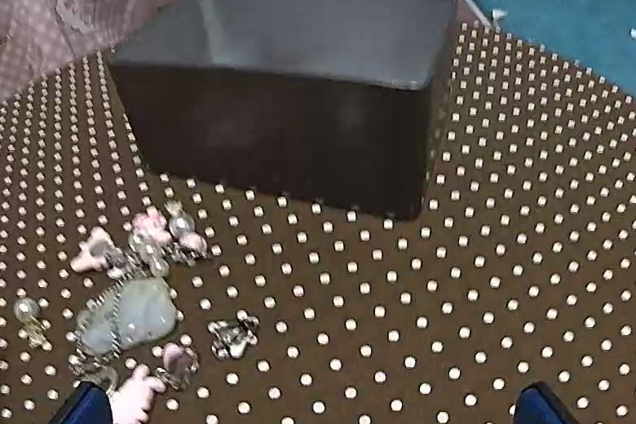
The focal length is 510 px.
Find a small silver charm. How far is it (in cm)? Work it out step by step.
Position in the image: (232, 335)
Edge pixels: (212, 345), (257, 327)
Size in the image = √((257 − 212)² + (345 − 327)²) = 48 px
Physical size ≈ 1.8 cm
Depth = focal length × physical size ÷ size in the image = 510 × 1.8 ÷ 48 = 19.1 cm
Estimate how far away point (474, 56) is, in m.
0.296
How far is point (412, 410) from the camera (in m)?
0.160
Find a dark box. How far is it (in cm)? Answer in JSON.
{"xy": [301, 89], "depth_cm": 17.8}
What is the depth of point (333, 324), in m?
0.184
